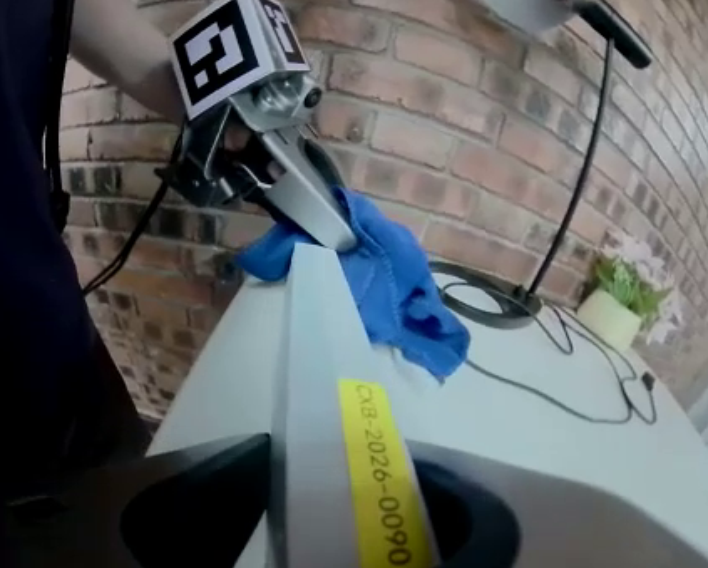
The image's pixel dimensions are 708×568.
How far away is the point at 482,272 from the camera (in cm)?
39.4

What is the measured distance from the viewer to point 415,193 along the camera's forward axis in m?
0.35

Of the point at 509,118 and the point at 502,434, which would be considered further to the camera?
the point at 509,118

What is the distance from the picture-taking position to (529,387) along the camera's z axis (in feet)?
0.63

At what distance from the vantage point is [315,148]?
0.633ft

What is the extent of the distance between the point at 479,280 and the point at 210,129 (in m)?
0.39

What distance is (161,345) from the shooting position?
1.459 ft

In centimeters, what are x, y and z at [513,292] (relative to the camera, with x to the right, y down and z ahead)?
(24.0, 1.0, 35.3)

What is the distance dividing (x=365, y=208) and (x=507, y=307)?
250 mm

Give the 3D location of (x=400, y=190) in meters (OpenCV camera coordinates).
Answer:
(0.067, -0.132, 0.347)

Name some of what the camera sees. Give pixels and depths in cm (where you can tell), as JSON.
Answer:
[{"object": "cloth", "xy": [384, 282], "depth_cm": 18.0}, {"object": "yellow label", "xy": [384, 475]}]

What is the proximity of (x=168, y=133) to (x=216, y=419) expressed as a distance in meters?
0.38

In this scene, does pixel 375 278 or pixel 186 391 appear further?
pixel 375 278

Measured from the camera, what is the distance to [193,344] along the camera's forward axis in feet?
1.46

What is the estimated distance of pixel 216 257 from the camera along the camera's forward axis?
14.37 inches

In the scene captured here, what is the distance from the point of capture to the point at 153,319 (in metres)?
0.41

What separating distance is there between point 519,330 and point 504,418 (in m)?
0.17

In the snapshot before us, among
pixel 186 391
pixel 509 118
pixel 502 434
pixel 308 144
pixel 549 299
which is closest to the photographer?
pixel 186 391
